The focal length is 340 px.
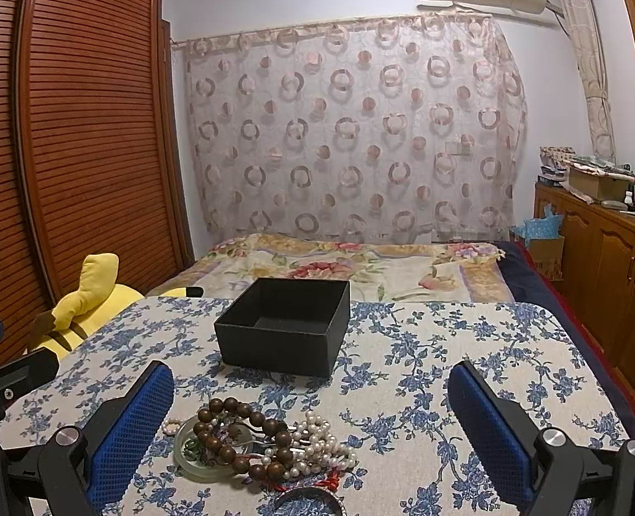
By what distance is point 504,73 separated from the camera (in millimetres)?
1713

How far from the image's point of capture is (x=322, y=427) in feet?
0.859

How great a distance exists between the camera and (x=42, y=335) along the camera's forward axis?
529 millimetres

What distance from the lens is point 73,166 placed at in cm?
84.1

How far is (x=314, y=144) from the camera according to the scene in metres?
2.137

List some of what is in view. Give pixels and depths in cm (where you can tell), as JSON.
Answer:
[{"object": "pale green bangle", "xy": [197, 467]}, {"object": "bed", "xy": [357, 263], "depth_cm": 138.2}]

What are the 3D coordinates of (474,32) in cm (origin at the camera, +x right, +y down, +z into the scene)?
(101.6, -146.7, 166.7)

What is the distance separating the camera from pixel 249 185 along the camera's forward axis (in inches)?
90.58

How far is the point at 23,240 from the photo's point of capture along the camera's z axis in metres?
0.691

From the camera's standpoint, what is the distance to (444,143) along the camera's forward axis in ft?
6.476

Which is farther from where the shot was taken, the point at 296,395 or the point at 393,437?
the point at 296,395

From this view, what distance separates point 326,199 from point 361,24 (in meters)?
1.226

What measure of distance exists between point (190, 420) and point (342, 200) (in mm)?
2047

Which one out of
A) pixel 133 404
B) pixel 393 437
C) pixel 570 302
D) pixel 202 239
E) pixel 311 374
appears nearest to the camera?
pixel 133 404

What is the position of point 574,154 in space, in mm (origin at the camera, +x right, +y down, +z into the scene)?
(1724, -709, 1714)

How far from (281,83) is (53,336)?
201.3cm

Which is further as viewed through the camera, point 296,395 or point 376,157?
point 376,157

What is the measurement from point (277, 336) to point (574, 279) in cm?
180.1
